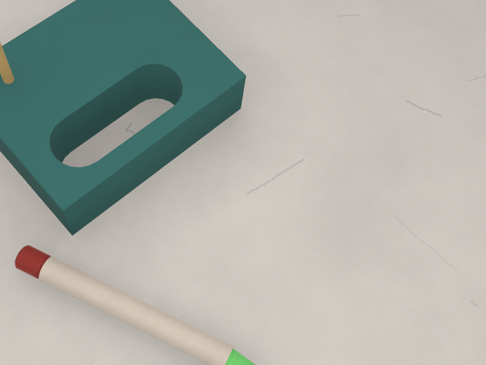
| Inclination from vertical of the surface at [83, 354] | 90 deg |
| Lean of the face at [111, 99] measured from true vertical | 0 deg |
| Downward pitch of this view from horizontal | 66 deg |
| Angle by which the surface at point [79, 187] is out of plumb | 90 deg |
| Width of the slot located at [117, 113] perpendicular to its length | 2.5 centimetres |
